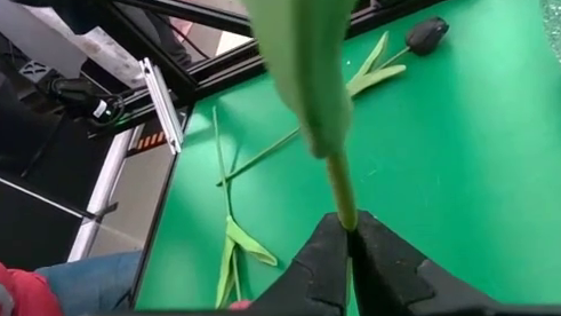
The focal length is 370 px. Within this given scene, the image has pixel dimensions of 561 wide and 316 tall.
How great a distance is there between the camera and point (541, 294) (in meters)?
0.24

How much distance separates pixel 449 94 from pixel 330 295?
36.4cm

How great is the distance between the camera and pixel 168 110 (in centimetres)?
62.0

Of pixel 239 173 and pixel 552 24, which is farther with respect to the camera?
pixel 239 173

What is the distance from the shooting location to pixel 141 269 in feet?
1.64

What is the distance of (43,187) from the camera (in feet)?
8.81

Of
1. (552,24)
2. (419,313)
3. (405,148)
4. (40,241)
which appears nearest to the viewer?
(419,313)

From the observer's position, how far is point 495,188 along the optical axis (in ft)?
0.97

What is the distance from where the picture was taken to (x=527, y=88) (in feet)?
1.08

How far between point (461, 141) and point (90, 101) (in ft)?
2.31

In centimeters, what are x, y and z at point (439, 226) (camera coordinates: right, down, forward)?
(13.5, 5.8, 30.5)

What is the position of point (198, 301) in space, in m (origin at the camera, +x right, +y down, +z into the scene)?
(-0.091, 0.159, 0.413)

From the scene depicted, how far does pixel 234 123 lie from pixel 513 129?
372 mm

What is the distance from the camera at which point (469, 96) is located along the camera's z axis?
0.36 m

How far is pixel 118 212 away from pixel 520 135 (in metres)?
2.69

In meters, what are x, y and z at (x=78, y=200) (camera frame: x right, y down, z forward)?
(-1.490, 0.318, 2.823)

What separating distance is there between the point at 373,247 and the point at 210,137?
519 millimetres

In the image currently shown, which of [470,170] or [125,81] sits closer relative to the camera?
[470,170]

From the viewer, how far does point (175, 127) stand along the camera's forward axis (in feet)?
2.03

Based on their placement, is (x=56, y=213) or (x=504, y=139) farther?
(x=56, y=213)

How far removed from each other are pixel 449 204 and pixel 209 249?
0.910ft

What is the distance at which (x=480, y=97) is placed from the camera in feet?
1.15

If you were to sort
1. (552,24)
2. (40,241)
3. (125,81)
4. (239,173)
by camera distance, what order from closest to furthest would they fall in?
(552,24)
(239,173)
(40,241)
(125,81)
